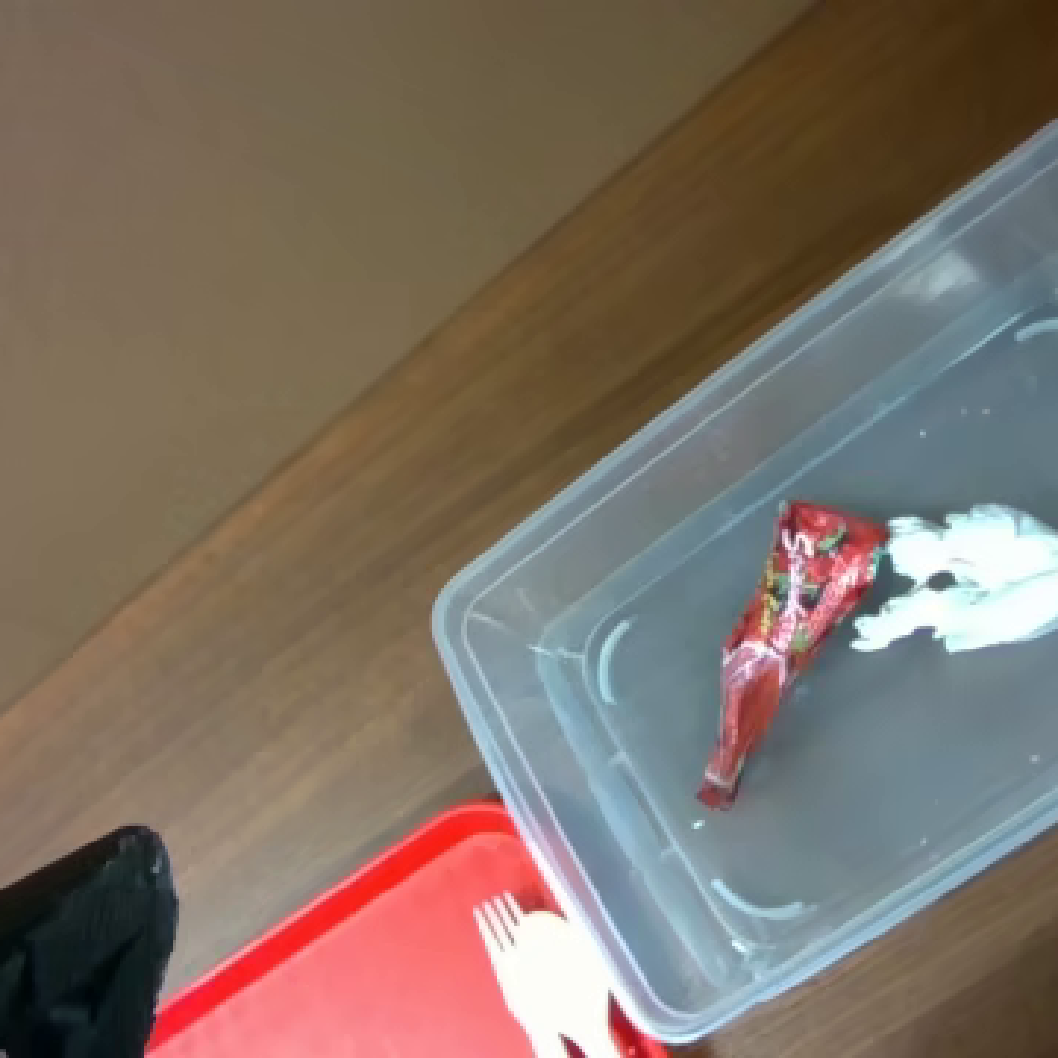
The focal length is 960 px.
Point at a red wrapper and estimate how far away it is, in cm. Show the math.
Pixel: (824, 559)
Opposite edges: (715, 808), (840, 512)
Size in the image = sqrt((840 - 715)^2 + (808 - 512)^2) = 321 px
Actual size: about 13.4 cm
Distance = focal length * actual size / size in the image = 960 * 13.4 / 321 = 40.1 cm
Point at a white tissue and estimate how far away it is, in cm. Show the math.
Pixel: (1012, 559)
Opposite edges: (971, 509), (971, 648)
Size in the image = 648 - 509 = 139 px
Actual size: about 5.4 cm
Distance = focal length * actual size / size in the image = 960 * 5.4 / 139 = 37.3 cm
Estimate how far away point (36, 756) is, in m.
0.562
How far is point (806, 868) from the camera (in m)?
0.389
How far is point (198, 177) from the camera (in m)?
0.398
